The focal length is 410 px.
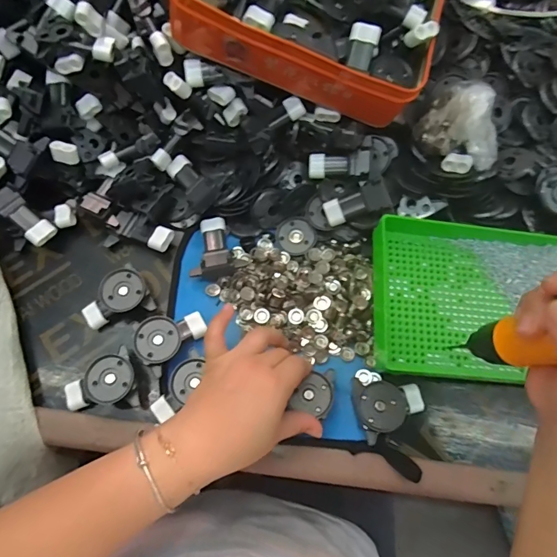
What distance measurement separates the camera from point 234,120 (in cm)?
42.7

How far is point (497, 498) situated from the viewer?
354mm

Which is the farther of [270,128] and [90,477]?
[270,128]

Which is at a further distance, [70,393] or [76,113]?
[76,113]

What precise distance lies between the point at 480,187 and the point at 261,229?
0.228 m

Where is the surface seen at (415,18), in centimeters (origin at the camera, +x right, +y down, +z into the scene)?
(12.4, -23.4, 37.1)

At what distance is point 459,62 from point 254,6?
22.0 cm

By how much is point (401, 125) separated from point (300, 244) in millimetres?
163

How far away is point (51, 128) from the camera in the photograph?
1.381 feet

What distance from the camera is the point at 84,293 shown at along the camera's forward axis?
42.8 cm

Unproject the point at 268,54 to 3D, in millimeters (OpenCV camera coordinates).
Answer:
(-9, -194, 357)

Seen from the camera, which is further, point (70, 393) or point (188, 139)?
point (188, 139)

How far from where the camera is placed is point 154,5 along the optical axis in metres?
0.403

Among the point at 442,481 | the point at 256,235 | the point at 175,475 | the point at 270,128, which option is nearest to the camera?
the point at 175,475

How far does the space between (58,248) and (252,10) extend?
30.6 centimetres

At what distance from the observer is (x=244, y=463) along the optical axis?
0.299m

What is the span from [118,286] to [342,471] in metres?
0.272

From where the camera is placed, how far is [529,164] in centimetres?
42.0

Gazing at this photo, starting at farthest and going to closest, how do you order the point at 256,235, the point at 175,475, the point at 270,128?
the point at 256,235, the point at 270,128, the point at 175,475

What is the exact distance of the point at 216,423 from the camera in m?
0.295

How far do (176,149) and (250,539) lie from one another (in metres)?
0.383

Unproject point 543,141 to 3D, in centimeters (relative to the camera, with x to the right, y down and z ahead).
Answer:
(27.8, -14.3, 43.2)

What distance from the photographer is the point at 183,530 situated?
36.7 cm
